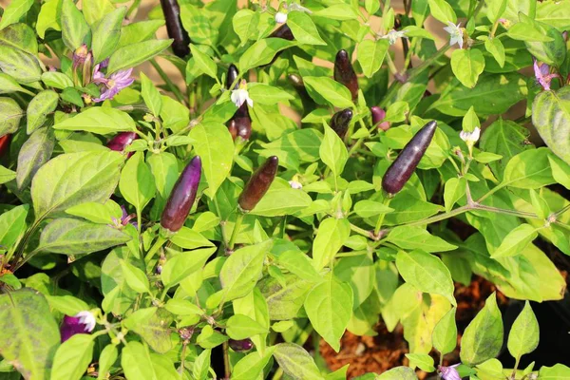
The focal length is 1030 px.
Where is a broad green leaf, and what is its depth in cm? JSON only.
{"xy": [79, 237], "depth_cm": 49.7}
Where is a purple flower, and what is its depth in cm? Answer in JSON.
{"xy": [111, 82], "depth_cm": 54.6}
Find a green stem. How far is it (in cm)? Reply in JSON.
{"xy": [168, 82], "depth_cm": 66.5}
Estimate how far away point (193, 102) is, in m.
0.656
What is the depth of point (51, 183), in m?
0.516
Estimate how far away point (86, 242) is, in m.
0.494
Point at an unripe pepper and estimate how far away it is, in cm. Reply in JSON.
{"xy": [181, 197], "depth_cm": 47.7}
